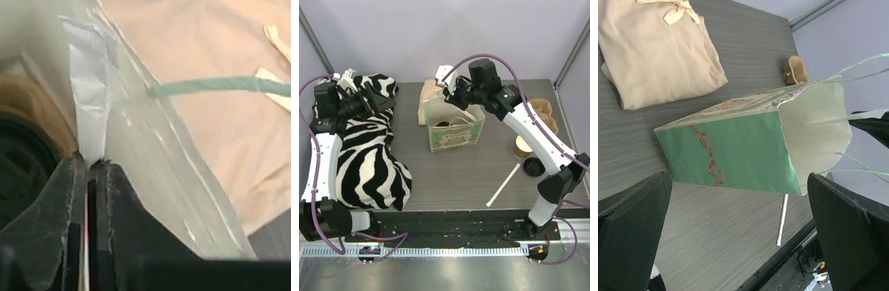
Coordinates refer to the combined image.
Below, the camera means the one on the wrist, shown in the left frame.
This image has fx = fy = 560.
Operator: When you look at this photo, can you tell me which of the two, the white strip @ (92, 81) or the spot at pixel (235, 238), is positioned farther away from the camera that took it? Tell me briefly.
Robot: The more distant is the spot at pixel (235, 238).
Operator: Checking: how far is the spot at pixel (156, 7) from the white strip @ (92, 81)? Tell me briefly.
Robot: About 38.4 cm.
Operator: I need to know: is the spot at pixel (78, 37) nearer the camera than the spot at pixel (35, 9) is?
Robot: yes
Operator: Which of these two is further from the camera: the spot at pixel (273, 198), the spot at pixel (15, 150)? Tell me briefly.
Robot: The spot at pixel (273, 198) is farther.
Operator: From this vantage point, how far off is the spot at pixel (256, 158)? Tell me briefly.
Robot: Around 52.2 cm.
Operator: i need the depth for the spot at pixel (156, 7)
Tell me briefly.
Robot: The spot at pixel (156, 7) sits about 49.6 cm away.
